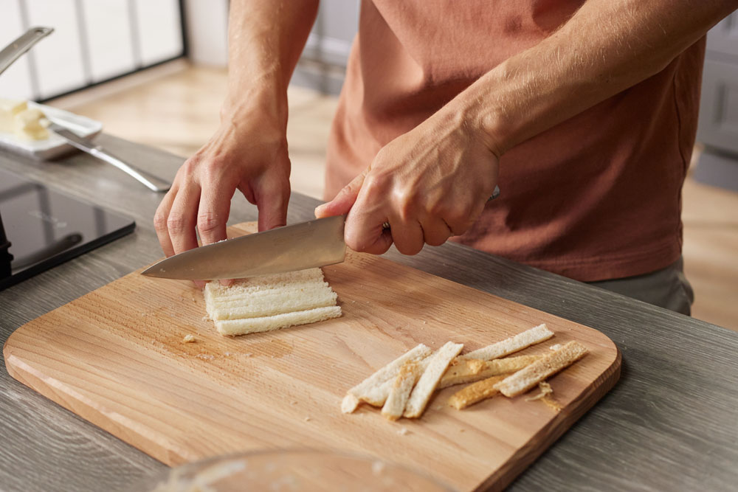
Quick check: how far is the chef's knife @ (262, 251) from the sliced white bread @ (271, 302)?
=> They're about 4.4 centimetres apart.
Compute the depth of the sliced white bread @ (271, 302) in camera coordinates.
=> Roughly 90.3 centimetres from the viewpoint.
Could you check if the chef's knife @ (262, 251) is closer to the camera than 200 centimetres? True or false?
=> true
the depth at pixel (37, 388)?
=> 82.9 centimetres or so.
Let me know the depth of pixel (409, 71).
=> It's about 105.4 centimetres away.
what is distance between pixel (113, 189) and pixel (409, 71)
=> 31.5 centimetres
